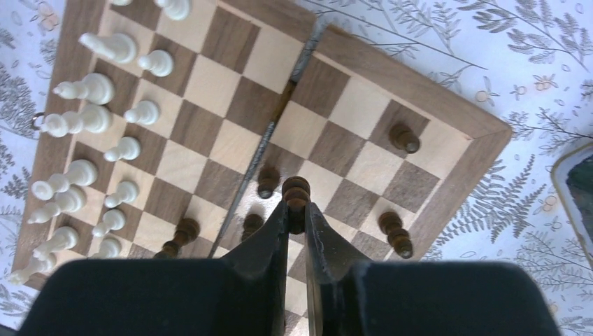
<question>What's the z-distance of the point at (26, 92) from the camera?</question>
<answer>about 0.227 metres</answer>
<question>How far apart are the point at (460, 101) and the point at (231, 169) in real space, point to point?</question>
<answer>about 0.158 metres</answer>
<question>From where the camera stands, is the point at (460, 101) or the point at (562, 194) closer?</question>
<answer>the point at (460, 101)</answer>
<question>Could you work out the distance between the point at (562, 194) and the point at (444, 219)?</question>
<answer>about 0.101 metres</answer>
<question>What's the depth of the point at (477, 117) in this frame?</question>
<answer>about 0.196 metres</answer>
